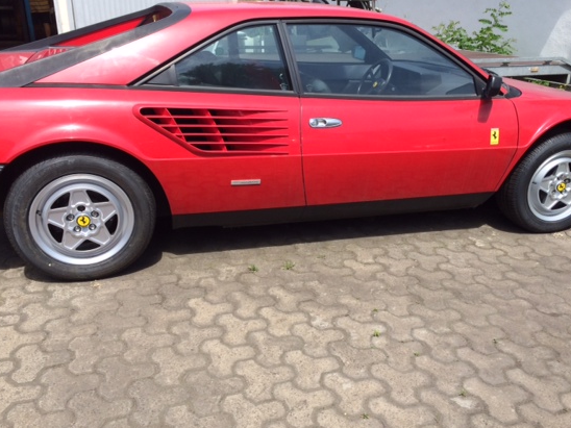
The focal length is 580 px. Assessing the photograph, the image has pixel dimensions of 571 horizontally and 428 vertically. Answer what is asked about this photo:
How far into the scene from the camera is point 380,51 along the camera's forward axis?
3735 mm

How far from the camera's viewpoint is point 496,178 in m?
3.84

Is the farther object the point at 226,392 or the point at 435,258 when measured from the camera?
the point at 435,258

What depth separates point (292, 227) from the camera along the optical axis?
4056 millimetres

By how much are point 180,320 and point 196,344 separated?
226 millimetres

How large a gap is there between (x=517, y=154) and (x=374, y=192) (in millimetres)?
1008

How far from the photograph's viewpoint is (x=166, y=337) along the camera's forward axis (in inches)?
109

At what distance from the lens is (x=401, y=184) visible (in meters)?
3.62

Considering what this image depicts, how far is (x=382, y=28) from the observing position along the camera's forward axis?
361 cm

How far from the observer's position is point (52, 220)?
3.11 meters

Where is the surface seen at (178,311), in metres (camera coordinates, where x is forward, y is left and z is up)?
(3.00, 0.55, -0.50)

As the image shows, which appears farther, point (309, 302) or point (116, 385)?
point (309, 302)

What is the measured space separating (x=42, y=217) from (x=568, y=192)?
342 centimetres

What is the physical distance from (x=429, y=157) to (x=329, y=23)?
3.35 feet

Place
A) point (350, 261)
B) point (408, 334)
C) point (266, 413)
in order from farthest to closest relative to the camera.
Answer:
point (350, 261), point (408, 334), point (266, 413)

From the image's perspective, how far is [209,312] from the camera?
9.83 ft

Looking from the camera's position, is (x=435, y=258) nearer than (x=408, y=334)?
No

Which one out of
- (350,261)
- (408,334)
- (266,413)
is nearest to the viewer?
(266,413)

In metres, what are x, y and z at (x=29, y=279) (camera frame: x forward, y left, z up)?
(3.28, 1.44, -0.37)

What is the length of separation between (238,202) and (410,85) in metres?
1.31

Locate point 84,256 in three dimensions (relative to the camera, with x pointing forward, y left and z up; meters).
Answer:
(3.23, 1.11, -0.24)

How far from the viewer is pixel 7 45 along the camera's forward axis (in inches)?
426

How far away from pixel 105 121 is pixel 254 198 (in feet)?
3.02
